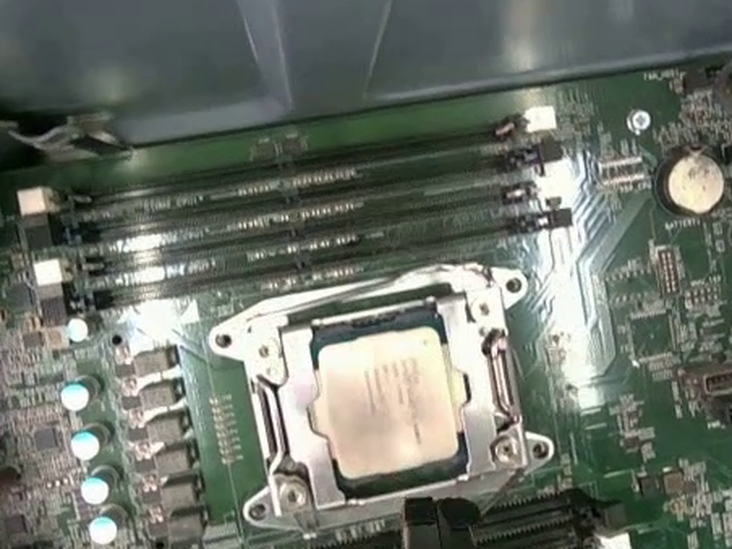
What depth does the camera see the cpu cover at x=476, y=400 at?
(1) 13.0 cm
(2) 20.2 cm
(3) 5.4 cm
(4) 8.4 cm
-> 2
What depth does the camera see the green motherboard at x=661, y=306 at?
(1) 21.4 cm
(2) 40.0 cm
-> 1
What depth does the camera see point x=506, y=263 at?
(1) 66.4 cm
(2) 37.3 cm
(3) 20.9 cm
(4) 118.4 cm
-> 3
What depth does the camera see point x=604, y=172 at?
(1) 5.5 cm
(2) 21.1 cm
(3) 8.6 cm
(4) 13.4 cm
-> 2
